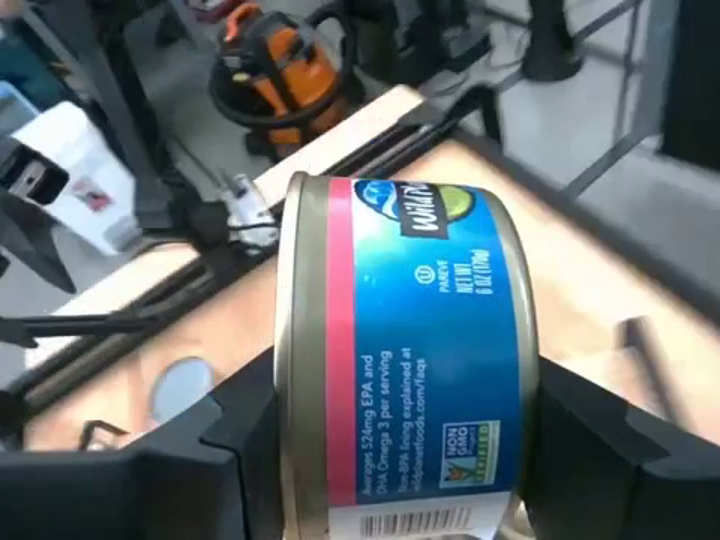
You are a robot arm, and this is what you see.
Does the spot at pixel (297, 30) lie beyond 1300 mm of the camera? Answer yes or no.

yes

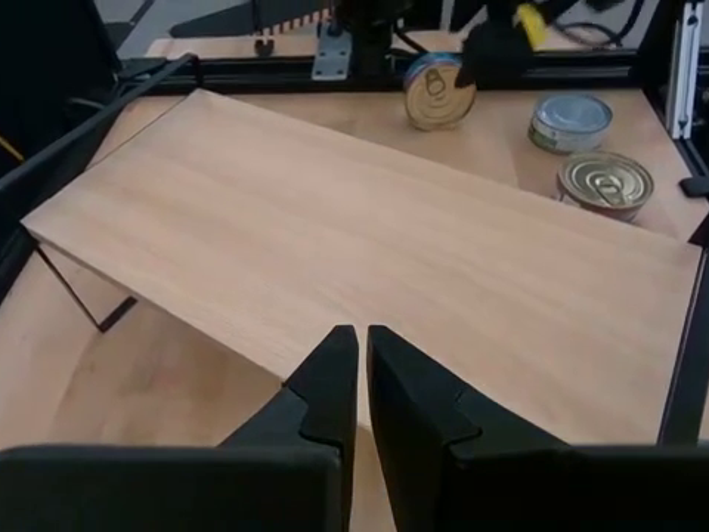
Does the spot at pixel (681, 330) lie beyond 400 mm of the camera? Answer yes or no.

no

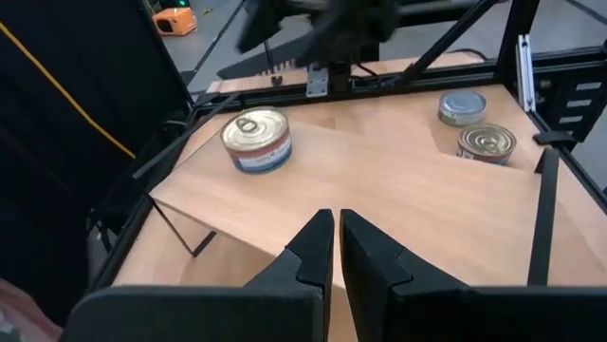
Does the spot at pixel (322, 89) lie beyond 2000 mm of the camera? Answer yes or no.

no

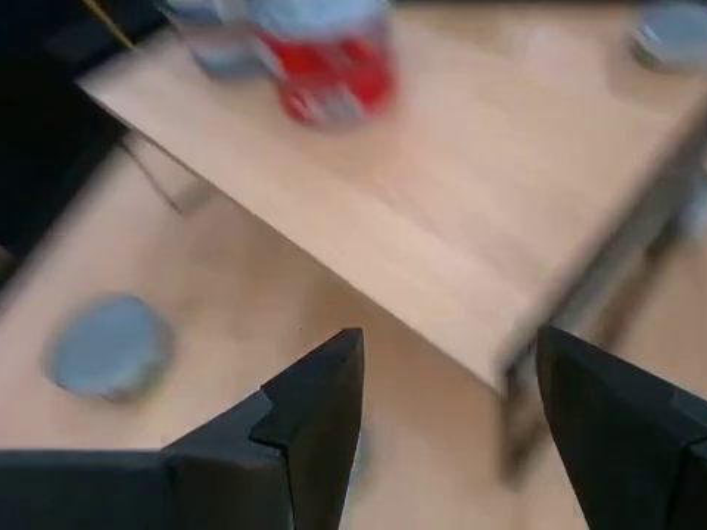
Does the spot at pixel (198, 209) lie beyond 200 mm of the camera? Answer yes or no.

yes

